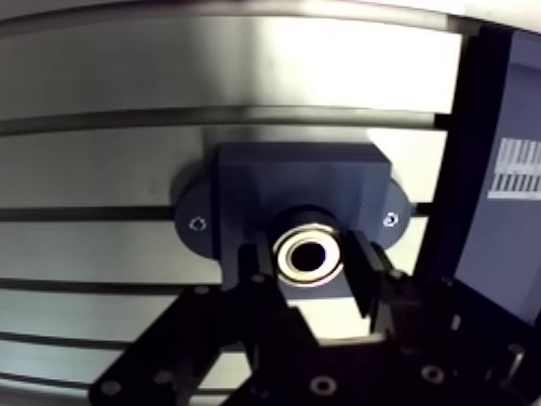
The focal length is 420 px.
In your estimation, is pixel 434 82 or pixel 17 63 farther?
pixel 434 82

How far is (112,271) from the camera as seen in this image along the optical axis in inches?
8.54

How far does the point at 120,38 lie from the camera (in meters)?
0.161

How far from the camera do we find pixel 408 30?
170mm

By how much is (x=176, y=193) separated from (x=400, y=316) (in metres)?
0.127

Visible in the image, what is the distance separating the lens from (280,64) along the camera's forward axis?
0.174m

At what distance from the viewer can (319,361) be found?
0.090 m

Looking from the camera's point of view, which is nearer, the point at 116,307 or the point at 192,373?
the point at 192,373

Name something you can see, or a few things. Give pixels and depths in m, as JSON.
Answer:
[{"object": "housing", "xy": [291, 184], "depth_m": 0.174}, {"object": "tray", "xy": [526, 270], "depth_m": 0.242}, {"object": "counter", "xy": [51, 77], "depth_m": 0.164}, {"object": "bearing", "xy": [310, 253], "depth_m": 0.181}]

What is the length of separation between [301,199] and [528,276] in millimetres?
188

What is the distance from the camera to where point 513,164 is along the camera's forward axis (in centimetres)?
20.2

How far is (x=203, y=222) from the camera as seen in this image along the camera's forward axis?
0.198 meters

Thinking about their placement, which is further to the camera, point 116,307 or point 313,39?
point 116,307

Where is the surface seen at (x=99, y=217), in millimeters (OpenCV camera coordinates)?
(-89, 8, 205)

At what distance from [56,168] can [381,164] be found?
154 millimetres

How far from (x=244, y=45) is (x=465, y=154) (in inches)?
4.64

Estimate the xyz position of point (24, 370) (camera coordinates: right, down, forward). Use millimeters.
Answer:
(-185, 129, 255)

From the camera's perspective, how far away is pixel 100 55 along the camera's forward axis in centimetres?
16.3
